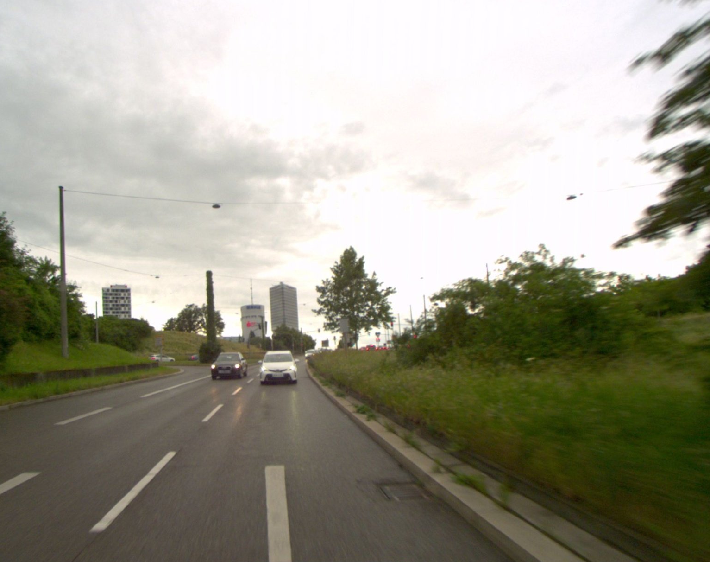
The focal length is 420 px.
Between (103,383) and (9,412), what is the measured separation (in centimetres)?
763

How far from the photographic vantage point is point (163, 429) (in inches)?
324

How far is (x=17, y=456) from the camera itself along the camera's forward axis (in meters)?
5.64

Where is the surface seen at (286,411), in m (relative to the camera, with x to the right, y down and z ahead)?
(-2.19, 3.62, 11.22)

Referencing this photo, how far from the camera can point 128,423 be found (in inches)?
348

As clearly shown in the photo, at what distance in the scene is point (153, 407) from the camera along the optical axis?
38.3 ft

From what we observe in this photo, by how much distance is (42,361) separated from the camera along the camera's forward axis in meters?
18.0

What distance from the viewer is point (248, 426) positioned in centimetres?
882

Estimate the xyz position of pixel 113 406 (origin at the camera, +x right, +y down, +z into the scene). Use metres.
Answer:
(-8.16, 3.97, 11.84)

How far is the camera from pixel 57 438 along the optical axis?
6.99 meters

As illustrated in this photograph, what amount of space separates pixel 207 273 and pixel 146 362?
24250 mm

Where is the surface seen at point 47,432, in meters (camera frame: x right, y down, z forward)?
(-6.88, 3.21, 7.47)

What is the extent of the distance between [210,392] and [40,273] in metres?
20.4

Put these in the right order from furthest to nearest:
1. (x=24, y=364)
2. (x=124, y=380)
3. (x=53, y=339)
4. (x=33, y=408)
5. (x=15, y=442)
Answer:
(x=53, y=339), (x=124, y=380), (x=24, y=364), (x=33, y=408), (x=15, y=442)

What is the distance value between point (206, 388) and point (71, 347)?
41.5 ft

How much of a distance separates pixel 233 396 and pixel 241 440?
7.87m

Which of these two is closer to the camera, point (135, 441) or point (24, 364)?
point (135, 441)

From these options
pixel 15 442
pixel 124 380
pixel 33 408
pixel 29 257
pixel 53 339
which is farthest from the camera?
pixel 29 257

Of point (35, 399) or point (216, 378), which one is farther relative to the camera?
point (216, 378)

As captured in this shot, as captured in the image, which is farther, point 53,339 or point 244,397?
point 53,339

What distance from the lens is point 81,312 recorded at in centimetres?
2558

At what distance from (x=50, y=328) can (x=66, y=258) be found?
14.3 ft

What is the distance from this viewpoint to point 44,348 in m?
20.6
